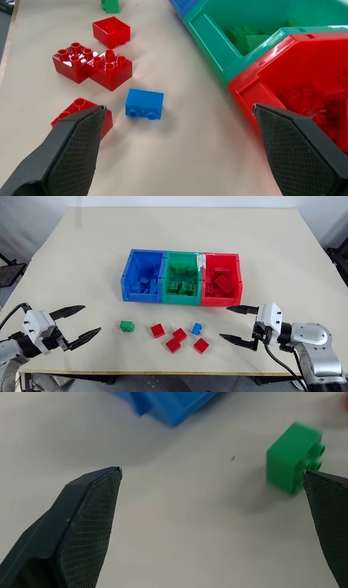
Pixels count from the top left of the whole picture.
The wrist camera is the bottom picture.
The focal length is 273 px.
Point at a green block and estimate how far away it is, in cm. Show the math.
Pixel: (295, 457)
Edge pixels: (272, 484), (318, 430)
Size in the image = sqrt((318 - 272)**2 + (484 - 430)**2) = 71 px
Physical size ~ 4.4 cm
Depth = focal length * physical size / size in the image = 273 * 4.4 / 71 = 16.9 cm
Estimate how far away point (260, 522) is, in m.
0.163
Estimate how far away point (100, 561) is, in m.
0.081
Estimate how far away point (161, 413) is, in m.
0.218
